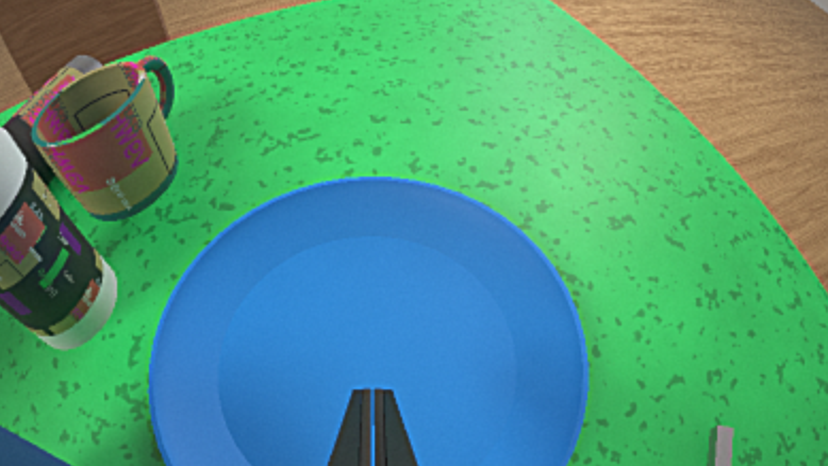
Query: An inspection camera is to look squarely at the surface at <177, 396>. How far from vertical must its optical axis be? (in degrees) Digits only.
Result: 31
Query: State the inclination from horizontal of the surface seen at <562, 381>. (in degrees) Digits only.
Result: 32
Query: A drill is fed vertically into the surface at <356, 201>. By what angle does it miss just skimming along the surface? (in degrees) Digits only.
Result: 59
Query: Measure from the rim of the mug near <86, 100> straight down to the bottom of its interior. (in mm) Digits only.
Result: 61
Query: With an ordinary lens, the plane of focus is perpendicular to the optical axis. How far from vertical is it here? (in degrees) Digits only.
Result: 53
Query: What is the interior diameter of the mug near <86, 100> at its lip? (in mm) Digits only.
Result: 65
